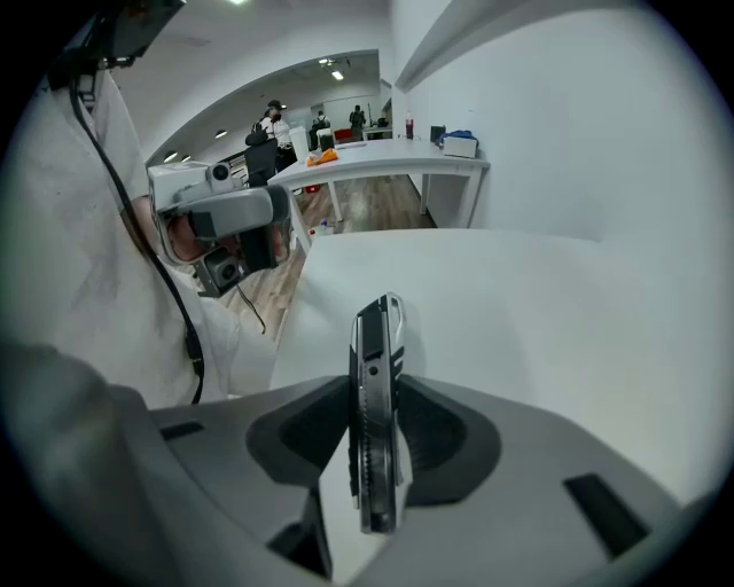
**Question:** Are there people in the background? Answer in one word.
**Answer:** Yes

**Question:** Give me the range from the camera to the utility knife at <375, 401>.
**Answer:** 9.9 centimeters

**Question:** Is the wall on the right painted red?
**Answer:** No, the wall on the right is white.

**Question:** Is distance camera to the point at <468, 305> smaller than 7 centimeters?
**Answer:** No

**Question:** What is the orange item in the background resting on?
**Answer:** The orange item is on a white table.

